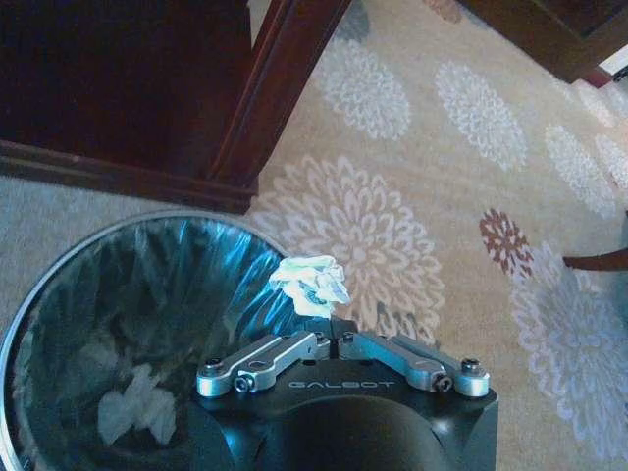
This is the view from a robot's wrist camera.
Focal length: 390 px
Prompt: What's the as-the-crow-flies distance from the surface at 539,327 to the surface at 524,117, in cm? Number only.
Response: 91

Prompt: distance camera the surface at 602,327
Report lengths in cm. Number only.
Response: 109

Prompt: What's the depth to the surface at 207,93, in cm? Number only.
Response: 62

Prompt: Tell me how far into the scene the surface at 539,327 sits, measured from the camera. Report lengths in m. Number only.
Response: 0.94

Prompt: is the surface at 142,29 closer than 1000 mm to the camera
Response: Yes

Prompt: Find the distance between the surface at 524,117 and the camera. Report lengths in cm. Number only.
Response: 147

